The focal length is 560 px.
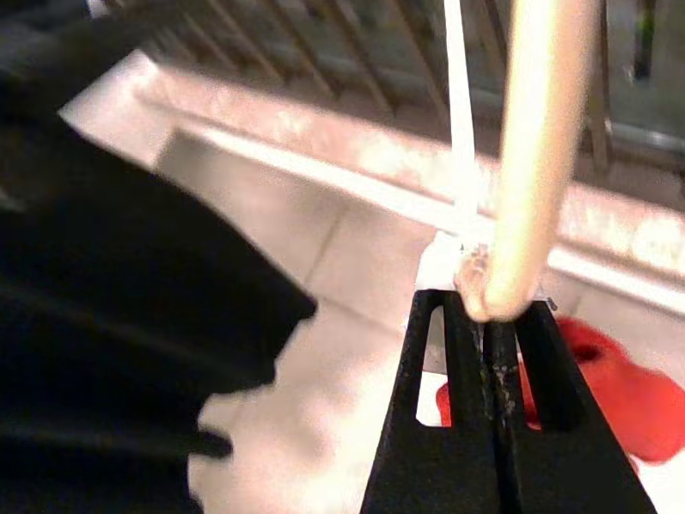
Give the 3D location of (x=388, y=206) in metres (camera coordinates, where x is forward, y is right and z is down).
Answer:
(1.168, 0.095, -0.104)

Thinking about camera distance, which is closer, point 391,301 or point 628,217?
point 628,217

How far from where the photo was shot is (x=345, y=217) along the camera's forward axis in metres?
1.248

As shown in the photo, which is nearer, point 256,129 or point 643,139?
point 643,139

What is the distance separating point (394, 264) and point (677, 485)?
72.4 cm

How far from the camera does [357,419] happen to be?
47.87 inches

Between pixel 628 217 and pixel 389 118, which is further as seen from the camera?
pixel 389 118

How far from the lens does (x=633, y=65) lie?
0.598 metres

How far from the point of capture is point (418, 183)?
948 millimetres

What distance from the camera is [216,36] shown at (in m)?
1.133

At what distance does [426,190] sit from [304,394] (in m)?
0.604

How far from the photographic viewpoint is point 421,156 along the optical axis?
953mm

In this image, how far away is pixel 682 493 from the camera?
1.745 feet

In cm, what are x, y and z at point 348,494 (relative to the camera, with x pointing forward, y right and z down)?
(121.9, 1.2, 52.6)

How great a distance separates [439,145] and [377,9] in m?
0.239

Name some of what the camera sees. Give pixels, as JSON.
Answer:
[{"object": "hook", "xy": [540, 121]}]

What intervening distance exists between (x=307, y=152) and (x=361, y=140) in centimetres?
12.0

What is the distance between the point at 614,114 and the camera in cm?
68.8
